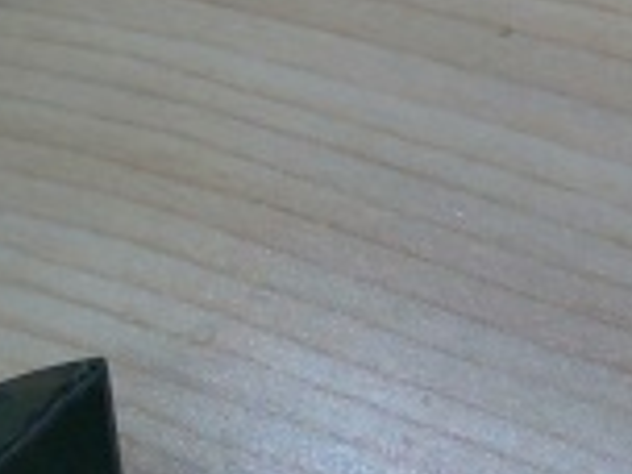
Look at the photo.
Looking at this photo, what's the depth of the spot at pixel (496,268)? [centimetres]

11.1

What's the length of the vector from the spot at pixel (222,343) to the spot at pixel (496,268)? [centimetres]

3.5

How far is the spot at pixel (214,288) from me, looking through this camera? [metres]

0.116

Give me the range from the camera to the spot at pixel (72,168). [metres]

0.130

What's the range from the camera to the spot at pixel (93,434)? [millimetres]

80

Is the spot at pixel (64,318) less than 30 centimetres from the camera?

yes

